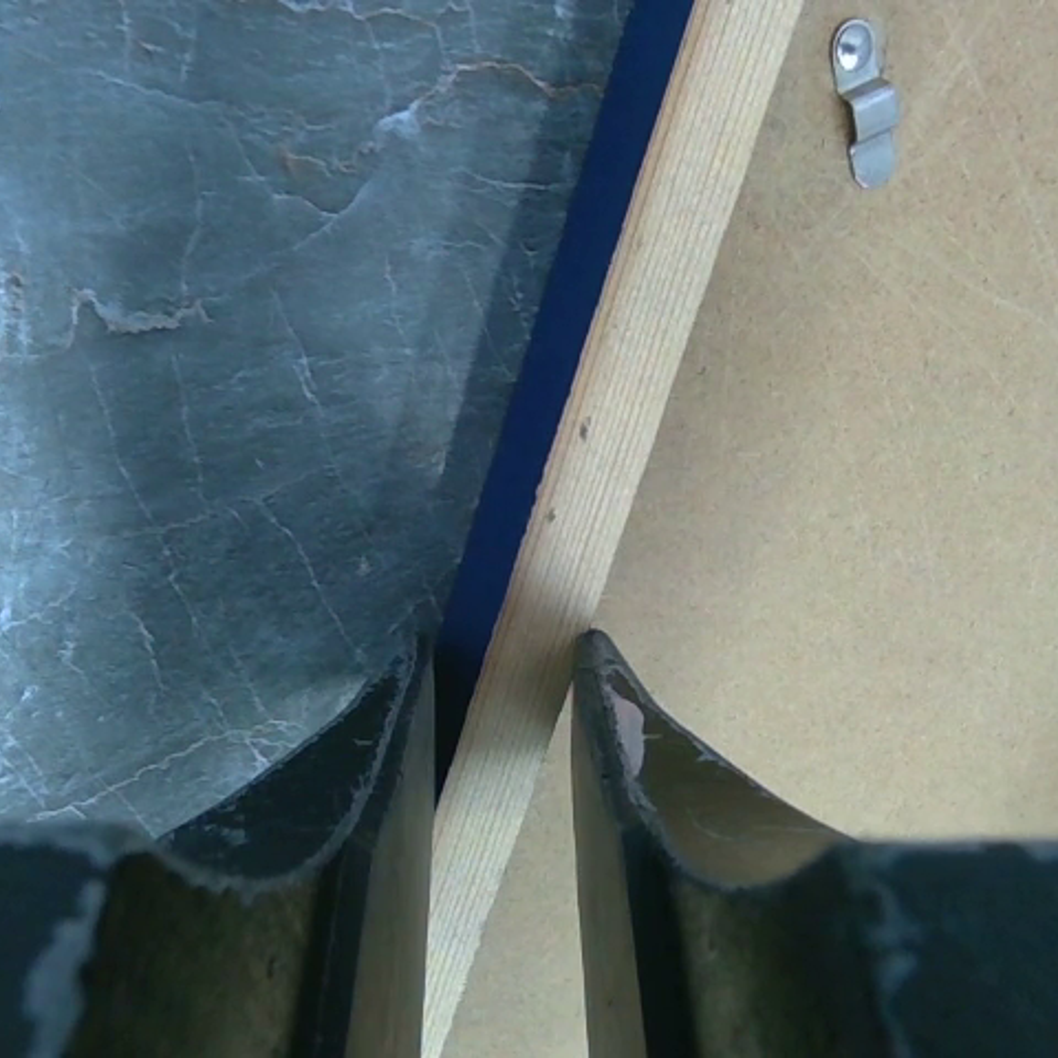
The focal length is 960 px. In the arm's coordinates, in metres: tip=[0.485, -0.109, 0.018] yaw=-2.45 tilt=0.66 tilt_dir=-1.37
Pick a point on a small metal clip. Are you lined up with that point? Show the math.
Small metal clip: pixel (862, 87)
Where the gripper would land if it went straight down: (505, 651)
Gap right in the picture ≈ 0.054 m
Gap up in the picture ≈ 0.082 m
Picture right, in the arm's axes = (cos(yaw), sin(yaw)) = (cos(-2.45), sin(-2.45)) = (-0.770, -0.638)
Picture up, in the arm's axes = (-sin(yaw), cos(yaw)) = (0.638, -0.770)
Move = gap right × picture right + gap up × picture up = 0.054 × (-0.770, -0.638) + 0.082 × (0.638, -0.770) = (0.011, -0.098) m
Goal = tip + move = (0.485, -0.109) + (0.011, -0.098) = (0.496, -0.207) m
Distance to move = √(0.011² + (-0.098)²) = 0.099 m
Lined up (within 0.02 m)? 0.099 ≥ 0.02, so no
